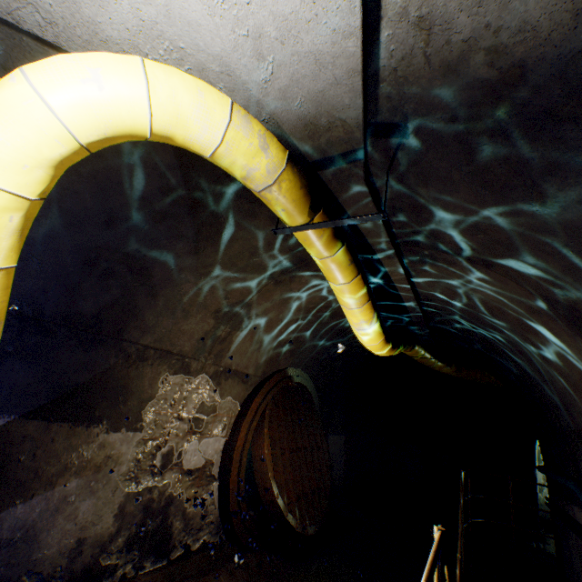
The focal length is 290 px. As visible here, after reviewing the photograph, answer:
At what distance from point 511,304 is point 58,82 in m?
4.01

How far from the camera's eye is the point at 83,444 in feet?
9.80

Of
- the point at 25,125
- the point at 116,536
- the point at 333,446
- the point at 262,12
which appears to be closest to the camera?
the point at 25,125

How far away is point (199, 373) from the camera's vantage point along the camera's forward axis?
418cm

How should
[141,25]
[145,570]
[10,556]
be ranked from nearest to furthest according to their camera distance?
[141,25] → [10,556] → [145,570]

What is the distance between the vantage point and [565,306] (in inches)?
90.3

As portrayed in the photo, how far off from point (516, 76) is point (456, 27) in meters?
0.37

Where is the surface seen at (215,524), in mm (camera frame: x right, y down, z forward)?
(-1167, 3585, 4473)

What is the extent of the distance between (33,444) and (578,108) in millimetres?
4603

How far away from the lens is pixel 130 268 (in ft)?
10.3

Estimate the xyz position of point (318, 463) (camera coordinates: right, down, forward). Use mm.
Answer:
(570, 3542, 5980)

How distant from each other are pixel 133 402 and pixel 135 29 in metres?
3.43

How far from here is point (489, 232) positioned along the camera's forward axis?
2.35 m

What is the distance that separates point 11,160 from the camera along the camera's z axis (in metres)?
1.41

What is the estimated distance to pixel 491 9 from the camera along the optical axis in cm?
126

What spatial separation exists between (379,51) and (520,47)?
67cm

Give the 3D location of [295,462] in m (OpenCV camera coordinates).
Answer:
(0.08, 3.14, 5.34)

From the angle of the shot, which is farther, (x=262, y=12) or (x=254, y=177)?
(x=254, y=177)

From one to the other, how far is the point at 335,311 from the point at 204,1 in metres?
4.60

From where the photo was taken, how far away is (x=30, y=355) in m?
2.79

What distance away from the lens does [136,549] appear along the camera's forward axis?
3438 mm

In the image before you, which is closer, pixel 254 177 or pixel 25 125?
pixel 25 125

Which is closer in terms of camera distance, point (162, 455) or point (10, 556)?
point (10, 556)
